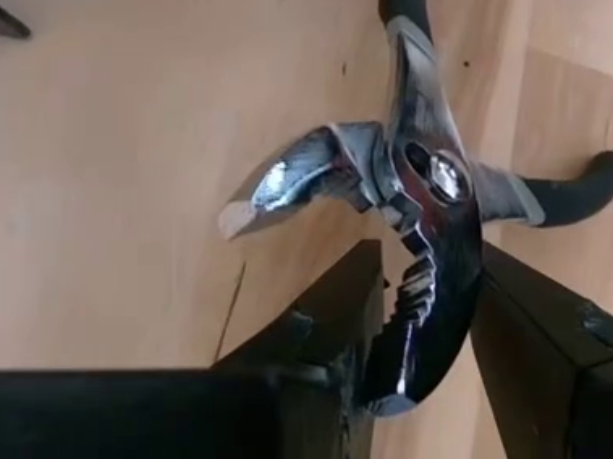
[request] left/right distance from the fingertips to the pliers @ x=422, y=301
Don't use digits.
[reply] Left by two millimetres
